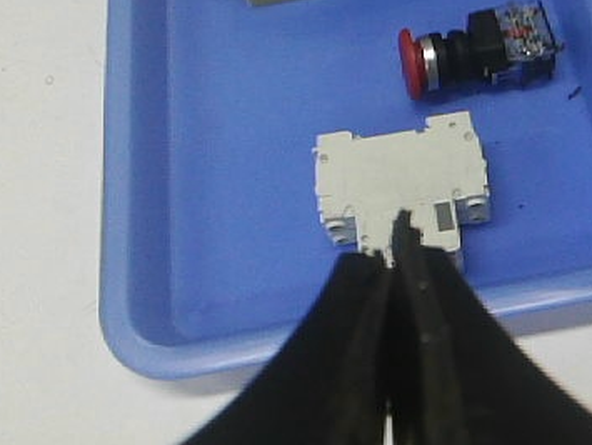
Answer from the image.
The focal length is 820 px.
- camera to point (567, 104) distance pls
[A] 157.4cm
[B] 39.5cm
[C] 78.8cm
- B
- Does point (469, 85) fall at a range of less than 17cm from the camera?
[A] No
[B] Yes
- A
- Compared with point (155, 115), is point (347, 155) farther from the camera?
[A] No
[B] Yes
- A
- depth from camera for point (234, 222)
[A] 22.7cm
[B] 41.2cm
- B
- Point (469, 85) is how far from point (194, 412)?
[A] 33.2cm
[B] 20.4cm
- B
